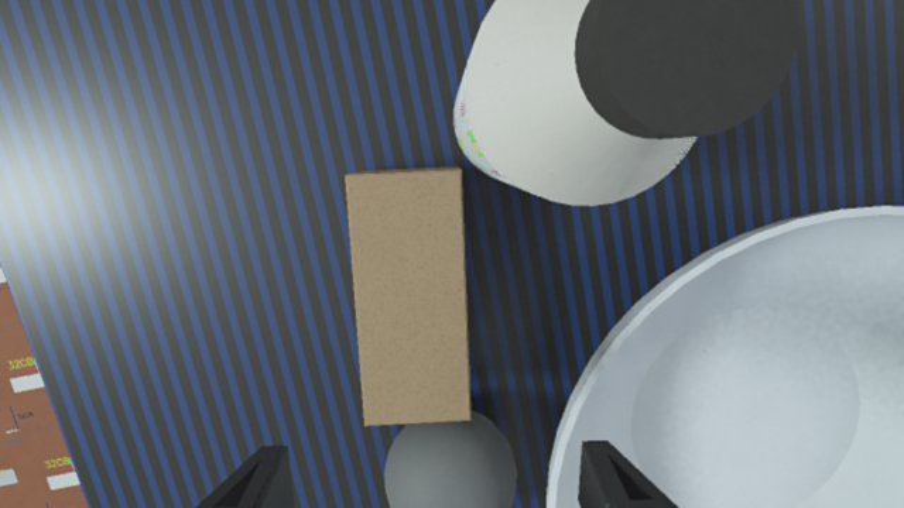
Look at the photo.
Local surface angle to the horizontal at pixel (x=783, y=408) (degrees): 0
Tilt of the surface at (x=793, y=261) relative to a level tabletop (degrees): 46
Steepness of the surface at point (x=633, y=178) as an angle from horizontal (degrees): 64
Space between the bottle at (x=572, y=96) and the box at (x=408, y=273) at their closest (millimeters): 7
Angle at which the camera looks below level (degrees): 80
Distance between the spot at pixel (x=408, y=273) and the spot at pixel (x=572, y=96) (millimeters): 131
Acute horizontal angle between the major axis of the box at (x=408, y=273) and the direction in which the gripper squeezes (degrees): 88
